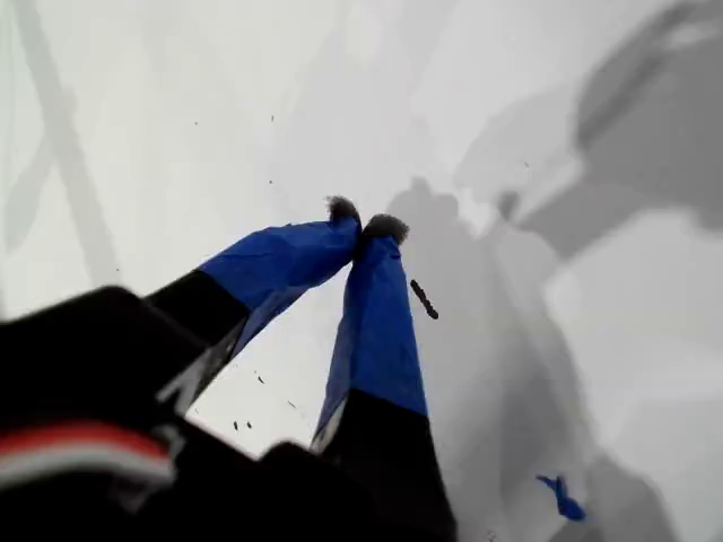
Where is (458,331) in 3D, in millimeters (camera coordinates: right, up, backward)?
(28, -17, -155)

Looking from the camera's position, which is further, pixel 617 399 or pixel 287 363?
pixel 287 363

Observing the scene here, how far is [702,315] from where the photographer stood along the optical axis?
12.0 cm

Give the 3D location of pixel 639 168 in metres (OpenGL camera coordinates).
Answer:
(0.062, 0.023, -0.123)

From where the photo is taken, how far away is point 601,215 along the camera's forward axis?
0.129 m

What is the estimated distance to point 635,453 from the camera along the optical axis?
0.133 meters

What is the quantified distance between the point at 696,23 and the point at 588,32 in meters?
0.021

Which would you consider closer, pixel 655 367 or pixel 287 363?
pixel 655 367

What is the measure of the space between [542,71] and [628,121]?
23 mm

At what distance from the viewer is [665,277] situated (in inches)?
4.85

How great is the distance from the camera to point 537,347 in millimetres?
142

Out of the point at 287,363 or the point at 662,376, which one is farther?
the point at 287,363

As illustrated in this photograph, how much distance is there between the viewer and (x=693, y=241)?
119mm

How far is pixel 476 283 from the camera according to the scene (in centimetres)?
14.9

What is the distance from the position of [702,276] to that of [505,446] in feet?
0.217

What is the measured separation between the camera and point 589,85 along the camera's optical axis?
126 millimetres

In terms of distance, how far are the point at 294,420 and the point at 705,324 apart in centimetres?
13.9

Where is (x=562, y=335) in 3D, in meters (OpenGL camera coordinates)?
(0.051, -0.016, -0.138)

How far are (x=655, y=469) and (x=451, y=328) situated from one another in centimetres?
5.9

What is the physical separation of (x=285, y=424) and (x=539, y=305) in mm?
113

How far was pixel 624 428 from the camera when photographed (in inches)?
5.24
